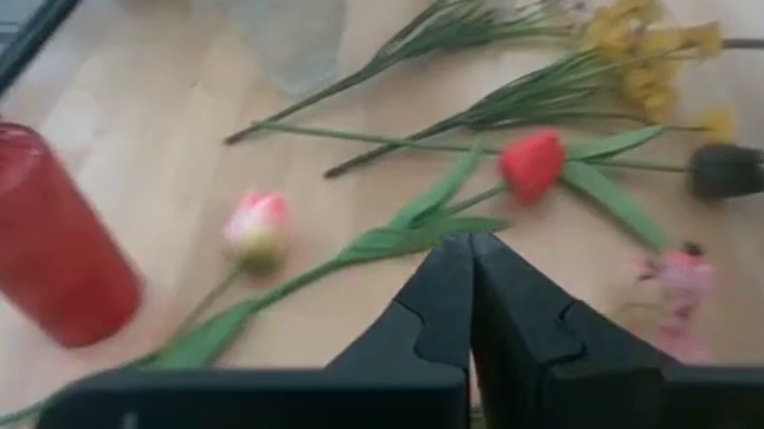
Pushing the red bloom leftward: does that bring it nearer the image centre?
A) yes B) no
A
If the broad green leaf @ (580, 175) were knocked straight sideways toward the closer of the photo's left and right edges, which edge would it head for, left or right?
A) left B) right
B
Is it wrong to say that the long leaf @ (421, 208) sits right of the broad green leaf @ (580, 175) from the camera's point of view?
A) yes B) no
A
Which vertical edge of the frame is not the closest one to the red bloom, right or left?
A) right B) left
B
